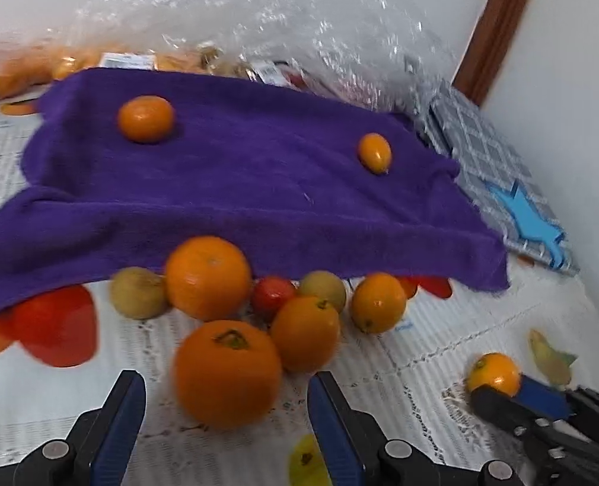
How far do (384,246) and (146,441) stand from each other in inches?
6.73

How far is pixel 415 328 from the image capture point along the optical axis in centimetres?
22.0

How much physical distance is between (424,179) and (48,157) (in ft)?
1.030

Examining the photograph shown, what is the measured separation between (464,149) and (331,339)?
0.398 meters

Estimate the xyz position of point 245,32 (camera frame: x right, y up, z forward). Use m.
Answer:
(-0.052, 0.254, 0.382)

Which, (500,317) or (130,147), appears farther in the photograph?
(500,317)

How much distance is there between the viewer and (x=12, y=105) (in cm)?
24.3

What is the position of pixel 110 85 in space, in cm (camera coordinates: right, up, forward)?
(-15.5, 14.3, 26.4)

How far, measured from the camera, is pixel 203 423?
121 mm

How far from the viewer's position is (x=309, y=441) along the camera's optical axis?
0.463 ft

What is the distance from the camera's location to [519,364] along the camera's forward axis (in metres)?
0.237

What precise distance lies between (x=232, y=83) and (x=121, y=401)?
1.017 ft

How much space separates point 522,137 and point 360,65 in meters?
0.411

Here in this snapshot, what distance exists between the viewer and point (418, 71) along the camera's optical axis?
16.12 inches

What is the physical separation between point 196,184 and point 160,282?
100 millimetres

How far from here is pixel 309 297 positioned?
0.159 m

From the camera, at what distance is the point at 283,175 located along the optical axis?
0.279 m

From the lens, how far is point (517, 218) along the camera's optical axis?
0.392 metres

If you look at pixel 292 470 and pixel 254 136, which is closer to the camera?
pixel 292 470

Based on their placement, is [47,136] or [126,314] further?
[47,136]

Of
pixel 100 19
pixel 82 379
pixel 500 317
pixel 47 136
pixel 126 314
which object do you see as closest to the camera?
pixel 82 379

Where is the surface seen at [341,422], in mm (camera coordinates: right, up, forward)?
(13, -47, 88)

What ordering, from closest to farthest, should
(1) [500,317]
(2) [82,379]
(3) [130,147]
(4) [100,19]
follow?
(2) [82,379], (3) [130,147], (1) [500,317], (4) [100,19]
